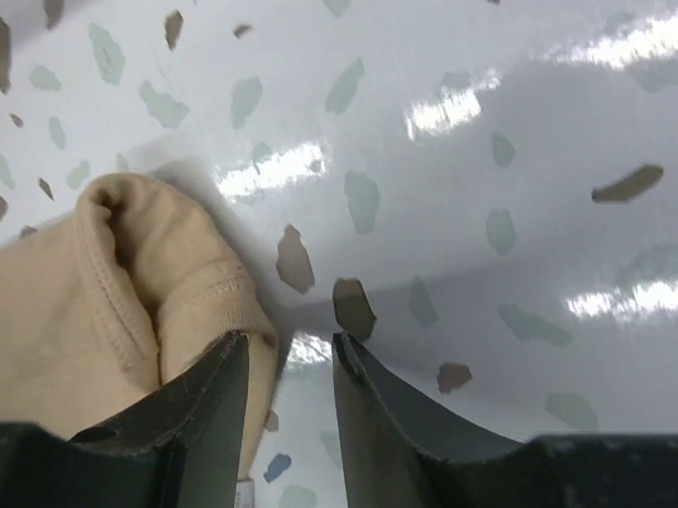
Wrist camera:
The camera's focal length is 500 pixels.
<question>Is the tan cloth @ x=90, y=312 inside 4 centimetres of the manipulator's finger tips? (yes/no)</question>
<answer>no</answer>
